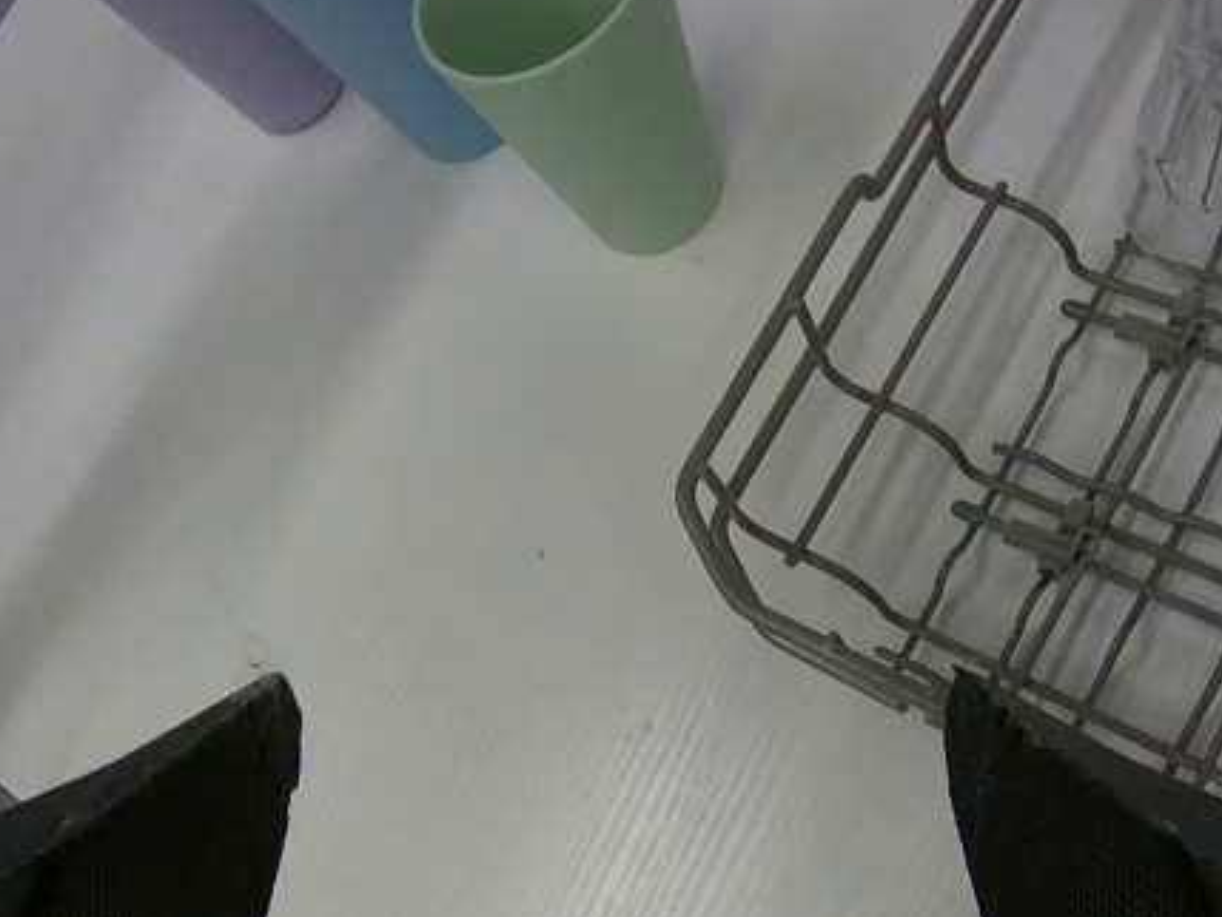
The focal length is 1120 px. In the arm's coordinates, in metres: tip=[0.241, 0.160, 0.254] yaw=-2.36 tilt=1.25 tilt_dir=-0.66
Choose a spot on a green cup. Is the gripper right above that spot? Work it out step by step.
Green cup: at (579, 49)
Going straight down, the gripper lands at: (882, 860)
Error right in the picture ≈ -0.054 m
Error up in the picture ≈ 0.235 m
Picture right, in the arm's axes = (cos(yaw), sin(yaw)) = (cos(-2.36), sin(-2.36)) = (-0.710, -0.704)
Picture up, in the arm's axes = (-sin(yaw), cos(yaw)) = (0.704, -0.710)
Move = error right * picture right + error up * picture up = -0.054 * (-0.710, -0.704) + 0.235 * (0.704, -0.710) = (0.204, -0.129) m
Goal = tip + move = (0.241, 0.160) + (0.204, -0.129) = (0.445, 0.031) m
Length of the move = sqrt(0.204^2 + (-0.129)^2) = 0.241 m
Lined up (within 0.02 m)? 0.241 >= 0.02, so no
